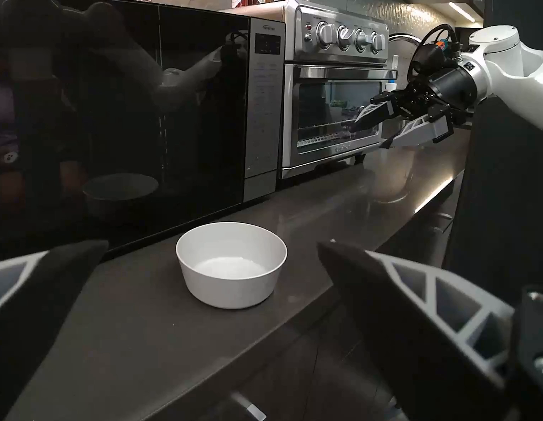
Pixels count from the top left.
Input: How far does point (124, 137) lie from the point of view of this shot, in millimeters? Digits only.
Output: 368
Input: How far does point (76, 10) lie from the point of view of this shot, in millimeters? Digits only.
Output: 282
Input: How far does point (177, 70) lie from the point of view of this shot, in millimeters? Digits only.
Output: 396
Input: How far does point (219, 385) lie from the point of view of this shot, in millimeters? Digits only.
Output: 297
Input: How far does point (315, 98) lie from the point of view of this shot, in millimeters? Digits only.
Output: 654
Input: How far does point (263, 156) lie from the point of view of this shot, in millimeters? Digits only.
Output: 575
